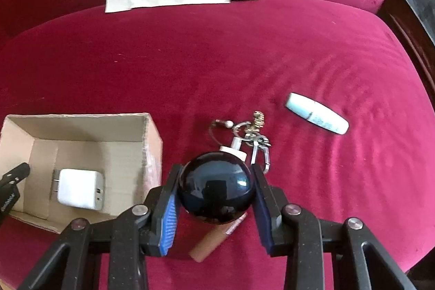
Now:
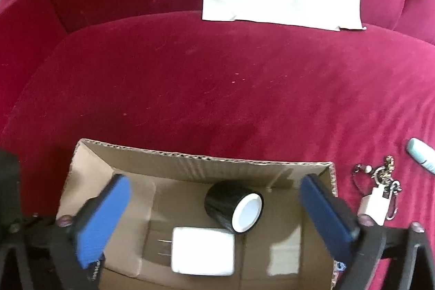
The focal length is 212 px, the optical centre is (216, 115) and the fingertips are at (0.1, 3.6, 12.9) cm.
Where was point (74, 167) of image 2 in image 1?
[2, 135]
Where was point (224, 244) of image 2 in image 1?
[90, 179]
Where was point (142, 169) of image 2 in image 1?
[49, 135]
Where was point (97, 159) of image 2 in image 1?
[19, 129]
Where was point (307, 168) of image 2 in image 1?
[130, 119]
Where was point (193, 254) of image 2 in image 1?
[71, 188]
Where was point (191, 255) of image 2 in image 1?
[70, 189]
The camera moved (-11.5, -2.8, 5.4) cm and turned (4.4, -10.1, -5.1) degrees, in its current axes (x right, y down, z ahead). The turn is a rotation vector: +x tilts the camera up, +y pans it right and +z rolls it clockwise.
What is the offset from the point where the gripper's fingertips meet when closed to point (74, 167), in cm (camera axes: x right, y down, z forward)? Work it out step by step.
Same point in image 1: (2, 135)
Lens distortion: too large to triangulate
Depth by eye ≈ 14.7 cm
Right of the camera ≈ -12.2 cm
Down from the camera ≈ 4.5 cm
From the fingertips = (right, down, depth) − fingertips = (-12.2, 4.5, 14.7) − (0.1, 3.6, 12.9) = (-12.3, 0.9, 1.8) cm
Between the fingers? no
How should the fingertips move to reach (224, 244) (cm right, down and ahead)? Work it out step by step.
Same point in image 1: (90, 179)
Lens distortion: too large to triangulate
Depth by eye ≈ 14.6 cm
Right of the camera ≈ 0.6 cm
Down from the camera ≈ 10.2 cm
From the fingertips = (right, down, depth) − fingertips = (0.6, 10.2, 14.6) − (0.1, 3.6, 12.9) = (0.5, 6.6, 1.7) cm
Between the fingers? no
